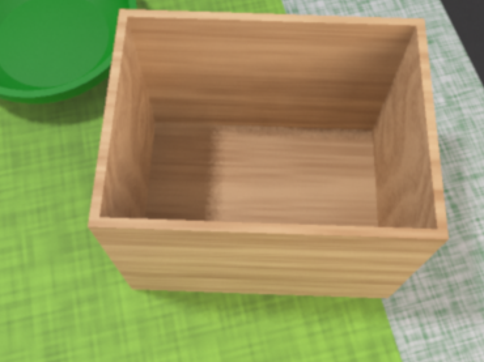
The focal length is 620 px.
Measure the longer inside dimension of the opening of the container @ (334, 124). 136 millimetres
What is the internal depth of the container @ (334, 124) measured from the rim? 107 millimetres
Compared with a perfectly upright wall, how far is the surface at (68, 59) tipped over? 90°
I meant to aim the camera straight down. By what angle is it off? 23°
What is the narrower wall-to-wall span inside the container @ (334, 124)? 100 millimetres
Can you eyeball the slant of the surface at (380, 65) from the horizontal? 90°
